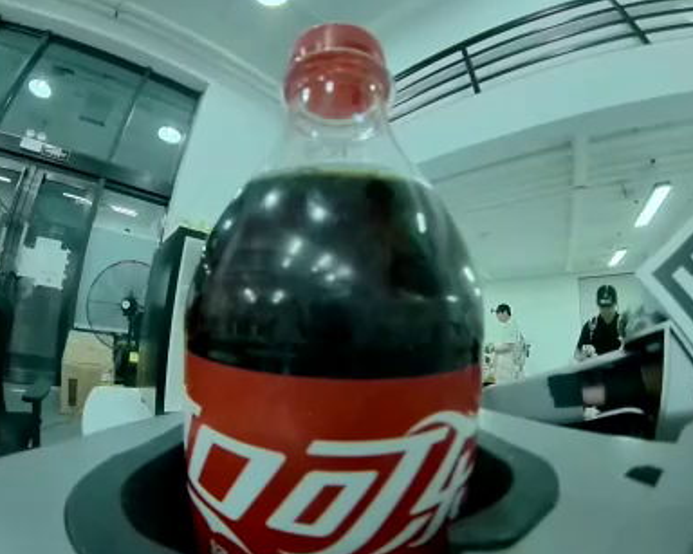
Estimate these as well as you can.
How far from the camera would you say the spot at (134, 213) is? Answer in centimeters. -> 288.4 centimeters
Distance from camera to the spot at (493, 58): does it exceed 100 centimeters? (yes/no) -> yes
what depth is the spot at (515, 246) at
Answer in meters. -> 4.582 meters
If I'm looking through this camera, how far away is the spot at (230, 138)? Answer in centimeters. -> 377.9 centimeters
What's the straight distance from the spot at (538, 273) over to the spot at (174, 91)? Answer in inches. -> 330.6 inches
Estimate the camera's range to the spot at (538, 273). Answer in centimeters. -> 605.1 centimeters
